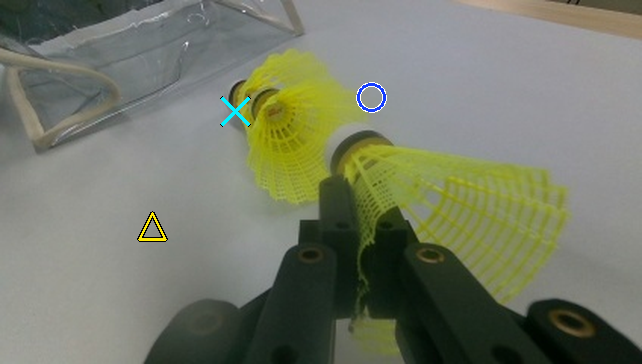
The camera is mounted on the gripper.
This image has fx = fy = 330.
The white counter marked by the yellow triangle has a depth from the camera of 18.0 cm.
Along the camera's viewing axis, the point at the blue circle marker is 23.8 cm out.
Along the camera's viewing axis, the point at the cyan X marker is 22.1 cm out.
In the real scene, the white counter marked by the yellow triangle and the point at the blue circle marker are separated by 16.6 cm, point to point.
